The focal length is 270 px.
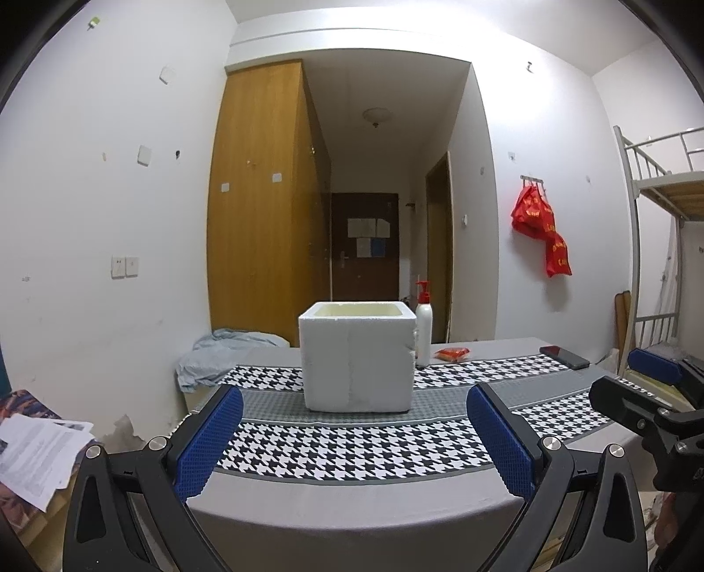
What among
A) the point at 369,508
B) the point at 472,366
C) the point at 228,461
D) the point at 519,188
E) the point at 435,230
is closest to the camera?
the point at 369,508

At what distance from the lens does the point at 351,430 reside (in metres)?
0.378

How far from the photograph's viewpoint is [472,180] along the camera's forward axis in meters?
1.739

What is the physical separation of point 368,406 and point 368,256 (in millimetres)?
3812

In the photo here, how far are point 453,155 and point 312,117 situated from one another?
4.338ft

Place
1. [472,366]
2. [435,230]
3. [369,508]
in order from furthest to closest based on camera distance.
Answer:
[435,230] → [472,366] → [369,508]

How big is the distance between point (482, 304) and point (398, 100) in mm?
2038

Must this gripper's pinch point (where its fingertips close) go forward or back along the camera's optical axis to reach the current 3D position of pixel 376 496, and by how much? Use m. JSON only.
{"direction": "forward", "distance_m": 0.113}

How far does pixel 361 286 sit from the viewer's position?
13.734 ft

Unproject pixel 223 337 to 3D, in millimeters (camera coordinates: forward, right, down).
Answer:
(1601, -841, 203)

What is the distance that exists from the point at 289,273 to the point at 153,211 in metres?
0.894

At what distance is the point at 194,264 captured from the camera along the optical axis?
1450 mm

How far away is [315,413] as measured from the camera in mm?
429

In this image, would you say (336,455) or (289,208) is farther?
(289,208)

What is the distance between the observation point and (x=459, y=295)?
2174 millimetres

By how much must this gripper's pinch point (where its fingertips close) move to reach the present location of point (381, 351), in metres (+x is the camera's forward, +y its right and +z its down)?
(0.277, 0.042, 0.035)

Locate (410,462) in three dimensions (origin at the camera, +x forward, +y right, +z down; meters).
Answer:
(0.301, 0.072, 0.200)

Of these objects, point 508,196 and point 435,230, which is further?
point 435,230

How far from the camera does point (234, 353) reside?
1.379m

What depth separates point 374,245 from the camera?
408.8 centimetres

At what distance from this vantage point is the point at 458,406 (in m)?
0.429

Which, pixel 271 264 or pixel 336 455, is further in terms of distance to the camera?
pixel 271 264

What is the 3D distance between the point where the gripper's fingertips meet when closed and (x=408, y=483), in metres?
0.223

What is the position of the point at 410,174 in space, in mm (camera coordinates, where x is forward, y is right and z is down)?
(3735, 866, -2005)

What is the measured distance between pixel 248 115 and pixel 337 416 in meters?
1.946

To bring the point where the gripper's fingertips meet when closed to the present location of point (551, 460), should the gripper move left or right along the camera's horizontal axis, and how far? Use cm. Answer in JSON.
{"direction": "right", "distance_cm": 5.8}

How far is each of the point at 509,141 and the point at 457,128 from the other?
2.168 feet
